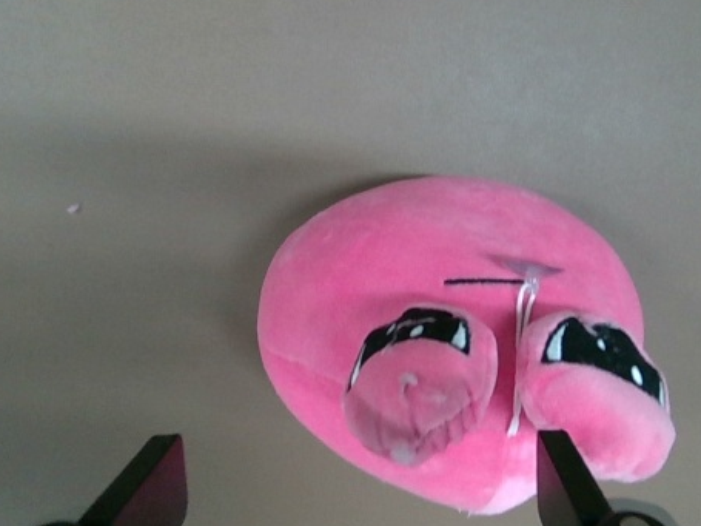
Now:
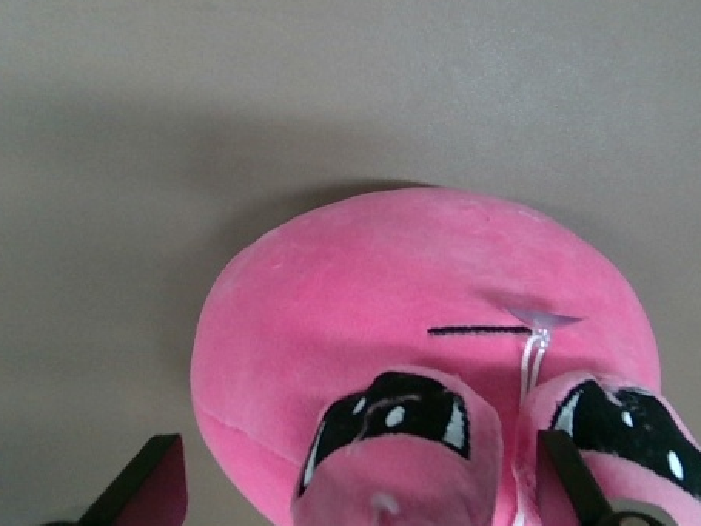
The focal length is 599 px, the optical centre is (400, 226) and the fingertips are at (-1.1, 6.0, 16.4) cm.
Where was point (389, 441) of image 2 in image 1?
[411, 343]
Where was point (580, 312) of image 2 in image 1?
[565, 268]
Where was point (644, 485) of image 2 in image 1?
[611, 386]
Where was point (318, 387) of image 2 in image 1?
[360, 325]
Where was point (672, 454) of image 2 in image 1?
[635, 368]
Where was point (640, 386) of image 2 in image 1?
[611, 322]
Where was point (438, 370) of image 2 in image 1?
[450, 306]
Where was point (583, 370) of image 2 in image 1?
[567, 311]
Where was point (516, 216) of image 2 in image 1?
[519, 197]
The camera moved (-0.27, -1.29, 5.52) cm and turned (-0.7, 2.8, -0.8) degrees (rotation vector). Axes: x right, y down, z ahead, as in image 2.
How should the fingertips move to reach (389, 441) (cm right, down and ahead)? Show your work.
In image 1: (411, 343)
Lens distortion: small
With the camera's turn undone = (411, 343) rotated by (0.7, -2.8, 0.8) degrees = (380, 335)
Shift in y = 335 - 441 = -106 px
Pixels from centre = 335 - 226 = 109 px
Depth = (focal length * move down - pixels from centre * move ahead) / shift = (599 * (-1.29) - 109 * 5.52) / (-106) = (-772.71 - 601.68) / (-106) = -1374.39 / (-106) = 13.0 cm
Right of the camera = (x - centre x) * depth / focal length = (389 - 400) * 13.0 / 599 = -0.2 cm
Down from the camera = (y - centre y) * depth / focal length = (441 - 226) * 13.0 / 599 = 4.7 cm
From the fingertips = (right, down, depth) - fingertips = (-0.2, 4.7, 13.0) - (-1.1, 6.0, 16.4) = (0.9, -1.3, -3.4) cm
Would the fingertips close on that exact spot? maybe
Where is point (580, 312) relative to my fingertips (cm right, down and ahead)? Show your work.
In image 1: (565, 268)
Lens distortion: small
With the camera's turn undone = (565, 268) rotated by (0.7, -2.8, 0.8) degrees = (533, 262)
Shift in y = 262 - 312 = -50 px
Pixels from centre = 262 - 226 = 36 px
Depth = (focal length * move down - pixels from centre * move ahead) / shift = (599 * (-1.29) - 36 * 5.52) / (-50) = (-772.71 - 198.72) / (-50) = -971.43 / (-50) = 19.4 cm
Right of the camera = (x - centre x) * depth / focal length = (580 - 400) * 19.4 / 599 = 5.8 cm
Down from the camera = (y - centre y) * depth / focal length = (312 - 226) * 19.4 / 599 = 2.8 cm
From the fingertips = (right, down, depth) - fingertips = (5.8, 2.8, 19.4) - (-1.1, 6.0, 16.4) = (6.9, -3.2, 3.0) cm
Would the fingertips close on that exact spot? no
